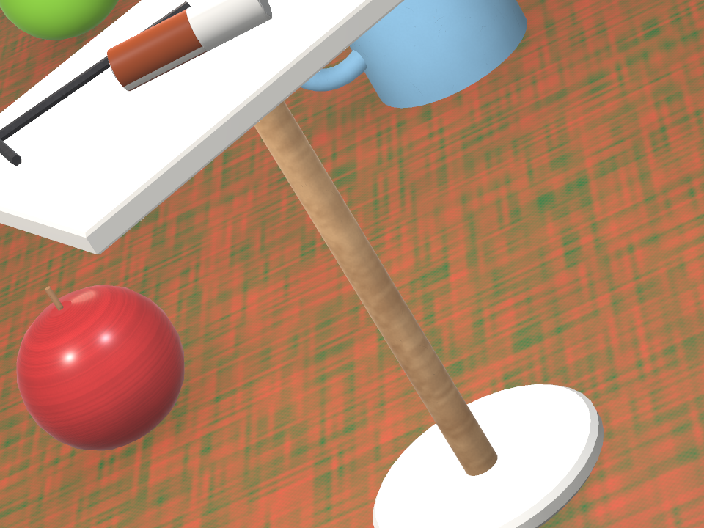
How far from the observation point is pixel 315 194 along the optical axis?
2.821 ft

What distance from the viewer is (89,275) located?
1223 millimetres

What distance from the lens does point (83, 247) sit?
765 millimetres

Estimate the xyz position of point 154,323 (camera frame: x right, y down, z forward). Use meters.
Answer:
(-0.077, 0.023, 1.051)

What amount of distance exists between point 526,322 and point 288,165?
17.2cm

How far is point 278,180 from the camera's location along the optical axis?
3.953ft

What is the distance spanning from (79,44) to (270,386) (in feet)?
1.548

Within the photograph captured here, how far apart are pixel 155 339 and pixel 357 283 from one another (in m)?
0.189

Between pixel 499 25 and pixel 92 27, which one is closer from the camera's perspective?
pixel 499 25

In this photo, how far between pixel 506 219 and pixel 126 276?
210mm

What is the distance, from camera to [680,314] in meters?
0.947

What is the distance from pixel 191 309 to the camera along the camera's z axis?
45.00 inches

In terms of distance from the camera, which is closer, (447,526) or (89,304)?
(447,526)

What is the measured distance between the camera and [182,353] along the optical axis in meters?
1.064

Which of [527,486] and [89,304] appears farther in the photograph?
[89,304]

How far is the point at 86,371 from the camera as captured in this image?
1.034m

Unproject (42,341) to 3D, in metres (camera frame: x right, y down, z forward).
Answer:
(-0.119, 0.030, 1.046)
